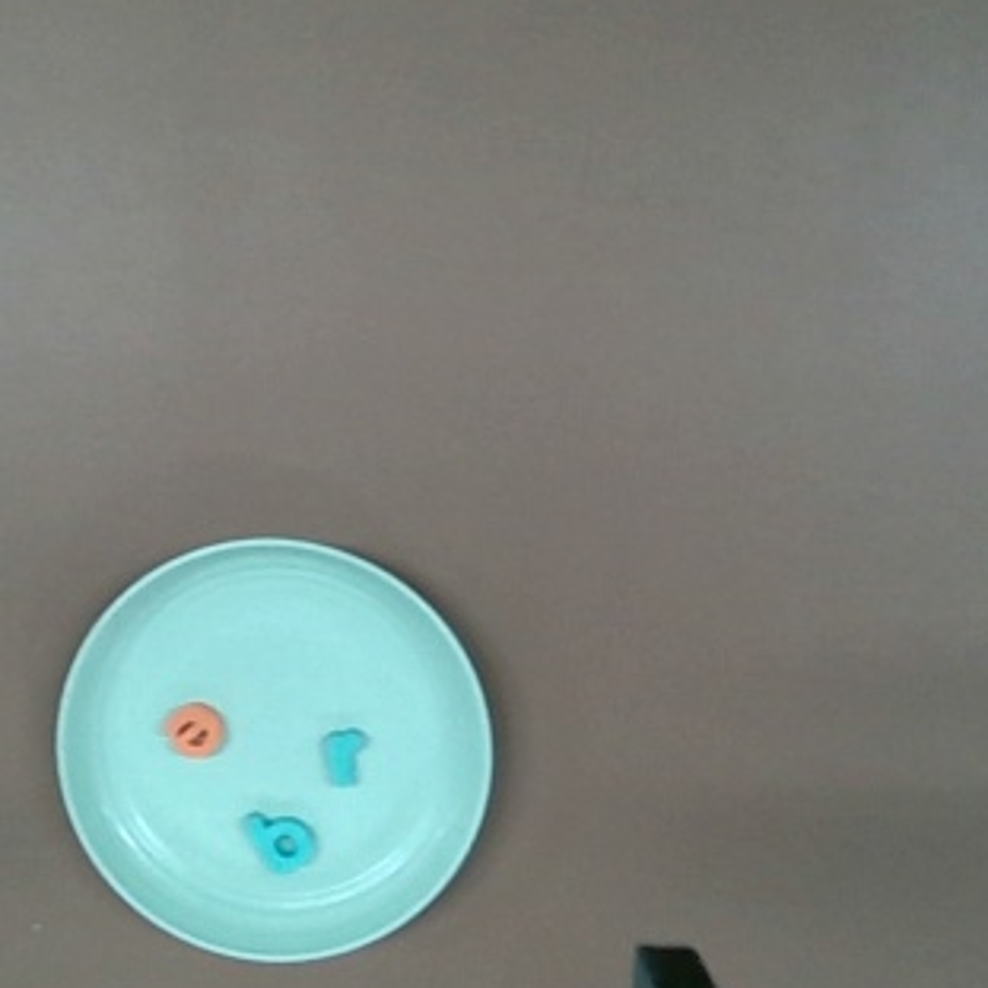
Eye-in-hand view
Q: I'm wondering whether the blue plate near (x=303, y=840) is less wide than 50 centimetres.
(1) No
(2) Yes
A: (2) Yes
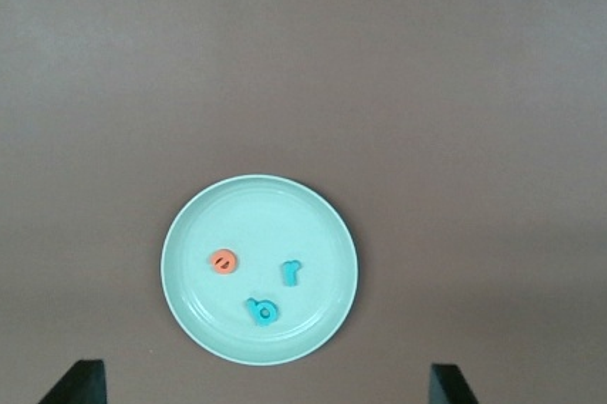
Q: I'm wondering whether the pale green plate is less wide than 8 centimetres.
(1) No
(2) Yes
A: (1) No
